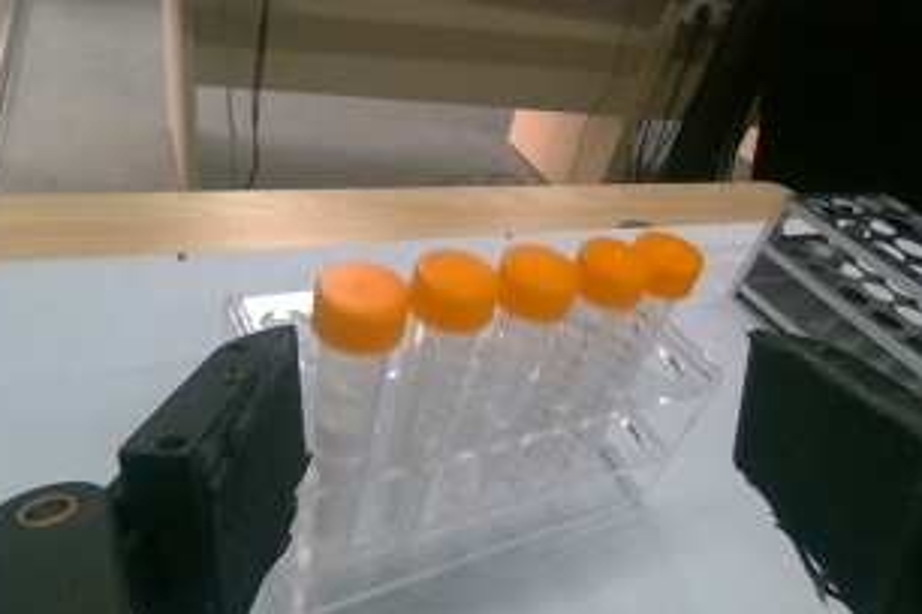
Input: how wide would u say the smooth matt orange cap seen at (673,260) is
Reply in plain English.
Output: Best guess: 16 millimeters.
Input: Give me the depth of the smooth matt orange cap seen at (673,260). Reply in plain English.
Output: The depth is 185 millimeters.
